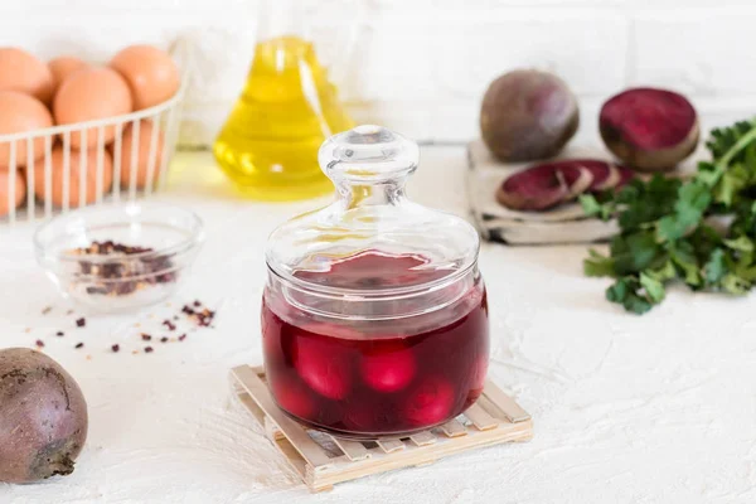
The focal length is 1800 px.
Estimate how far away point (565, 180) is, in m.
1.158
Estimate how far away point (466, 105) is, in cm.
132.8
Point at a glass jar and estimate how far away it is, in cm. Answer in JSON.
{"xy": [373, 300], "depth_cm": 83.2}
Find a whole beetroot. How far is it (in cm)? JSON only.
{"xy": [528, 116], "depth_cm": 120.0}
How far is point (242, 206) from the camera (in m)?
1.214
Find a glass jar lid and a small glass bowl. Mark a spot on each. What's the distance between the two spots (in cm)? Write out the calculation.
Glass jar lid: at (372, 223), depth ≈ 86.4 cm
Small glass bowl: at (119, 253), depth ≈ 105.9 cm
Difference across the image ≈ 15.1 cm
Depth difference = 105.9 − 86.4 = 19.5 cm
Straight-line distance = √(difference across the image² + depth difference²) = √(15.1² + 19.5²) = 24.7 cm
